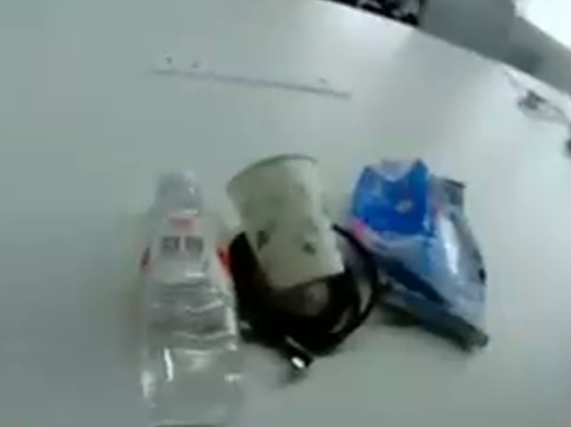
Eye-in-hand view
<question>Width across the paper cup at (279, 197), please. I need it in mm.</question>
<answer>53 mm</answer>
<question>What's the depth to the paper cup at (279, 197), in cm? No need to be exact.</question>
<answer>29 cm</answer>
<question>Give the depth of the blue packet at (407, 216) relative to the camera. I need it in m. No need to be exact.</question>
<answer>0.39 m</answer>
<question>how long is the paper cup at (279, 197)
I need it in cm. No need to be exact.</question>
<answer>8 cm</answer>
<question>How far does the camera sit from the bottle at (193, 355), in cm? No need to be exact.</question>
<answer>26 cm</answer>
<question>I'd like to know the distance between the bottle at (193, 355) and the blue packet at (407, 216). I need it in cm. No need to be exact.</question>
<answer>23 cm</answer>
